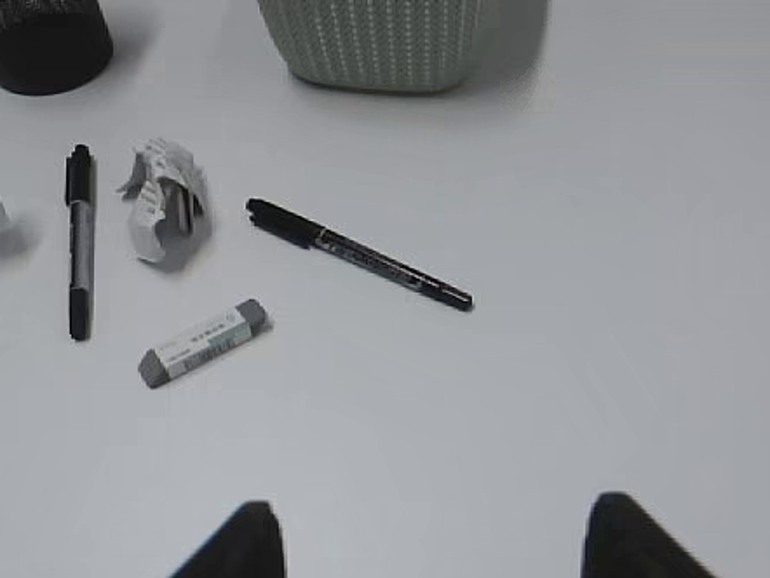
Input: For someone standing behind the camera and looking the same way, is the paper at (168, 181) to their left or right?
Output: left
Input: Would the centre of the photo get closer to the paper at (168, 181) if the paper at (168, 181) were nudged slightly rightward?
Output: yes
